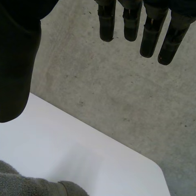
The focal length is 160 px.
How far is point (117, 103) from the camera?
2.286ft

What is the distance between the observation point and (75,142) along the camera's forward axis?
22.99 inches

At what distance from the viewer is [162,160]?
28.32 inches

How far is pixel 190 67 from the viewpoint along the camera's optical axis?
0.616 meters

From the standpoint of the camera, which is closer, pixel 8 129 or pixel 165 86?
pixel 8 129

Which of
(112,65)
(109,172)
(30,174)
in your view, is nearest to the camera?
(30,174)

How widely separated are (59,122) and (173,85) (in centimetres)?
48.2

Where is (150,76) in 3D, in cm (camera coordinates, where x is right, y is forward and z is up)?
(21.3, 64.9, 8.9)

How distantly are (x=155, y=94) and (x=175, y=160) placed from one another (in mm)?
319

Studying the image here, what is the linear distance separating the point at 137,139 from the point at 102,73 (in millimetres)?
332

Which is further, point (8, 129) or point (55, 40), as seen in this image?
point (55, 40)

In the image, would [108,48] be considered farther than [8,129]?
Yes

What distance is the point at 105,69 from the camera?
0.676 meters

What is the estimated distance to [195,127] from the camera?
661mm

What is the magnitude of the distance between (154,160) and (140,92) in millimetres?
322

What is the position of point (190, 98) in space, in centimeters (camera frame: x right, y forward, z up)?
(37.1, 64.0, -0.1)

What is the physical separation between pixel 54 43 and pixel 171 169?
0.762 m

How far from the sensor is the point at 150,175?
0.602 m

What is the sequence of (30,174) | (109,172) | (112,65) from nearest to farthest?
(30,174)
(109,172)
(112,65)

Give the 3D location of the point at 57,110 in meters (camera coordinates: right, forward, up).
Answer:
(-0.181, 0.722, -0.057)

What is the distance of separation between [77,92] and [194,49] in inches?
19.58

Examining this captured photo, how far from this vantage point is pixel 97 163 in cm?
53.3

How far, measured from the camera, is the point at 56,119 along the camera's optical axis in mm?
656
